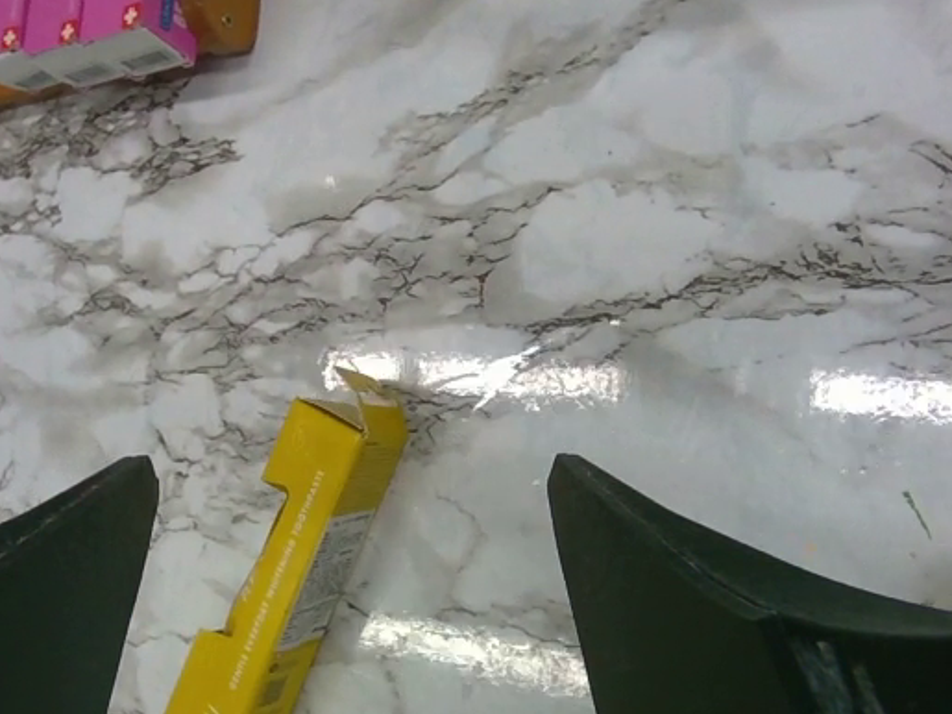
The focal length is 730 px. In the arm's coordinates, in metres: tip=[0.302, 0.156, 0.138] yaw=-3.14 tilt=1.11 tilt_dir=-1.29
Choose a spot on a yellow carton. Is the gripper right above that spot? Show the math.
Yellow carton: at (339, 452)
Where the gripper would land: (529, 484)
Offset right in the picture ~ -0.054 m
Offset up in the picture ~ 0.011 m
Picture right, in the arm's axes = (cos(yaw), sin(yaw)) = (cos(-3.14), sin(-3.14)) = (-1.000, -0.002)
Picture up, in the arm's axes = (-sin(yaw), cos(yaw)) = (0.002, -1.000)
Move = offset right * picture right + offset up * picture up = -0.054 * (-1.000, -0.002) + 0.011 * (0.002, -1.000) = (0.054, -0.011) m
New position = tip + move = (0.302, 0.156) + (0.054, -0.011) = (0.356, 0.145) m
Length of the move = sqrt(0.054**2 + (-0.011)**2) = 0.055 m
Lined up (within 0.02 m)? 0.055 >= 0.02, so no
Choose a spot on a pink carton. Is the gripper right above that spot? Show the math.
Pink carton: at (134, 21)
Where the gripper would land: (529, 484)
Offset right in the picture ~ -0.133 m
Offset up in the picture ~ 0.185 m
Picture right, in the arm's axes = (cos(yaw), sin(yaw)) = (cos(-3.14), sin(-3.14)) = (-1.000, -0.002)
Picture up, in the arm's axes = (-sin(yaw), cos(yaw)) = (0.002, -1.000)
Move = offset right * picture right + offset up * picture up = -0.133 * (-1.000, -0.002) + 0.185 * (0.002, -1.000) = (0.133, -0.185) m
New position = tip + move = (0.302, 0.156) + (0.133, -0.185) = (0.435, -0.029) m
Length of the move = sqrt(0.133**2 + (-0.185)**2) = 0.228 m
Lined up (within 0.02 m)? 0.228 >= 0.02, so no
